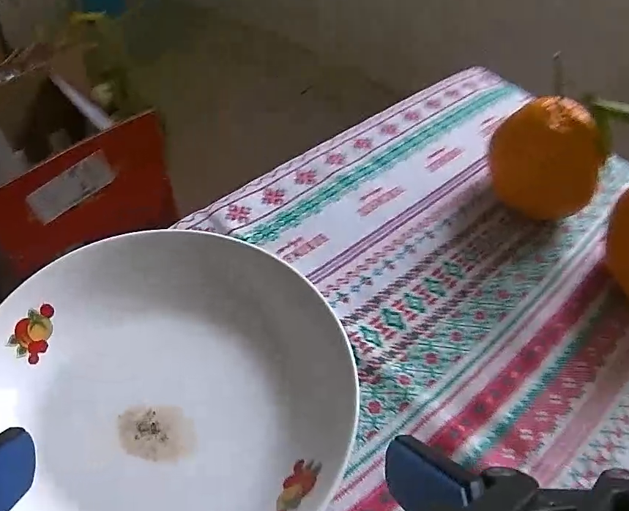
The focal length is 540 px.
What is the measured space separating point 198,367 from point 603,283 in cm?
26.1

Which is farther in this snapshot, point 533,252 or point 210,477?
point 533,252

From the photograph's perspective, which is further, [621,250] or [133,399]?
[621,250]

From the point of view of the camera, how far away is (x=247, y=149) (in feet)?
4.154

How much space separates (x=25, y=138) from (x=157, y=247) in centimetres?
85.4

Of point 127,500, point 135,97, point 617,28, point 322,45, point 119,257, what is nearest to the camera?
point 127,500

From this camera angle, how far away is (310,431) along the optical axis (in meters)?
0.224

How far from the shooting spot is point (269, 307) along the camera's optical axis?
26.4 cm

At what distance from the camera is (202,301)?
27.5 centimetres

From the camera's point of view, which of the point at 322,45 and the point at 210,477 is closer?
the point at 210,477

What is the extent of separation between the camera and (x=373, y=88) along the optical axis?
1.286m

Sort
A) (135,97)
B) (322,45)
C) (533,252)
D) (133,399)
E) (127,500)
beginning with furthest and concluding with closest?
(322,45) → (135,97) → (533,252) → (133,399) → (127,500)

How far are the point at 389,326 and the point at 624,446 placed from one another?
0.504ft

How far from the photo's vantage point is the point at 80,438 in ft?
0.757

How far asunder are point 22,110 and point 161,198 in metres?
0.342

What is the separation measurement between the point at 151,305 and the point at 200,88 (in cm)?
126.9

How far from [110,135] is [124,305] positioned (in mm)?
552

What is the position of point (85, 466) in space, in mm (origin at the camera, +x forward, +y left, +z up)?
(222, 104, -97)

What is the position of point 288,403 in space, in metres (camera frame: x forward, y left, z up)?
(0.246, 0.011, -0.068)

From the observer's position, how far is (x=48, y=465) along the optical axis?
0.721 feet

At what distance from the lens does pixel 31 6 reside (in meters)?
1.377

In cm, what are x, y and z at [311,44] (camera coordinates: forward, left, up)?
(134.6, -0.9, 54.7)

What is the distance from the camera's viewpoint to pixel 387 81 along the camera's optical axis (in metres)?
1.246
